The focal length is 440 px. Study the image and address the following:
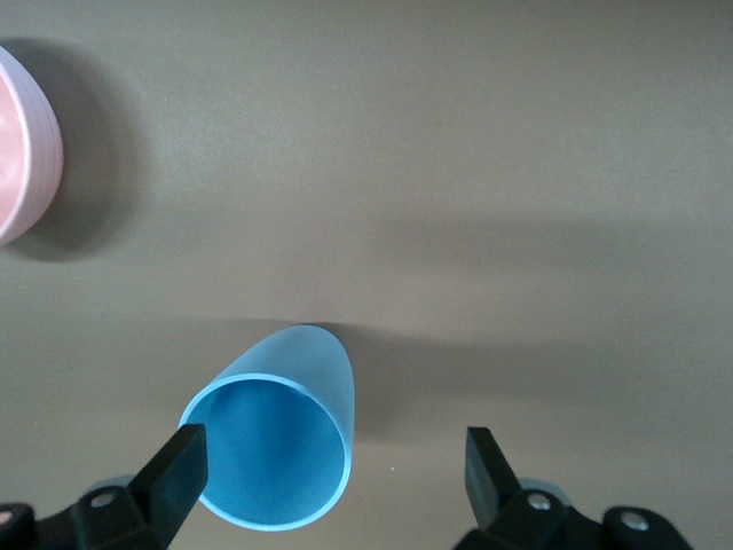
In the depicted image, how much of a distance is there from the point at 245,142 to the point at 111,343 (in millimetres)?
165

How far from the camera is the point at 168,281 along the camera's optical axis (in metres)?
0.287

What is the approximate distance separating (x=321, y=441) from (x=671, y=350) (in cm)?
22.5

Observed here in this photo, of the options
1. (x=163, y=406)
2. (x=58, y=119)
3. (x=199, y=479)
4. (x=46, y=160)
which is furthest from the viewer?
(x=163, y=406)

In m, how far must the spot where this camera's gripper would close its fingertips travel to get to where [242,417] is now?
0.101

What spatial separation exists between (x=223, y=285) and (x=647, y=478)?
31.1 cm

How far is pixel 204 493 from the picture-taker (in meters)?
0.197

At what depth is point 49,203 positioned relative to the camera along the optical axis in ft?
0.918

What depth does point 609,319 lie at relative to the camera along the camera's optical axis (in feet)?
0.902

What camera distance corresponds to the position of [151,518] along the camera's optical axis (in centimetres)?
11.2

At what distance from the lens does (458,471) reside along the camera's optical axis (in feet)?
0.999

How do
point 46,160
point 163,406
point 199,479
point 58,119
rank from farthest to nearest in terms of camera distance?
point 163,406, point 58,119, point 46,160, point 199,479

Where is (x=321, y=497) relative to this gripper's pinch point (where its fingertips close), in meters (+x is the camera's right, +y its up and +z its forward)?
(-0.012, -0.045, 0.044)

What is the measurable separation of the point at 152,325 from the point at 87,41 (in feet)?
0.577

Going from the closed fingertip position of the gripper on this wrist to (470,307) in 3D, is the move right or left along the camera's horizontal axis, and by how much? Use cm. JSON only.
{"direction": "right", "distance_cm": 7.4}

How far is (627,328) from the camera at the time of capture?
0.275 m

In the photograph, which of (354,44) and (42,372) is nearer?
(354,44)

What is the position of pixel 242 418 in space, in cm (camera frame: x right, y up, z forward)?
(-7.0, -7.8, 24.3)

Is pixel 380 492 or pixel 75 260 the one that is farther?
pixel 380 492

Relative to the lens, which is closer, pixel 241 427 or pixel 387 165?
pixel 241 427

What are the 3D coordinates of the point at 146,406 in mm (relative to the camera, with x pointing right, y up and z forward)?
(-157, -91, 308)

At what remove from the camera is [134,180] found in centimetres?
27.4

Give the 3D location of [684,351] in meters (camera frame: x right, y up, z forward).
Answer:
(0.198, -0.047, 0.276)

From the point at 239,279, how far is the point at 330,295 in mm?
59

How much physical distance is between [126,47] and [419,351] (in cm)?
25.4

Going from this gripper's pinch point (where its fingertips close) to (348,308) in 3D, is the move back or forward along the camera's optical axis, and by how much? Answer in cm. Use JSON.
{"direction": "forward", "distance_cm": 12.0}

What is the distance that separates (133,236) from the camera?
28.2 centimetres
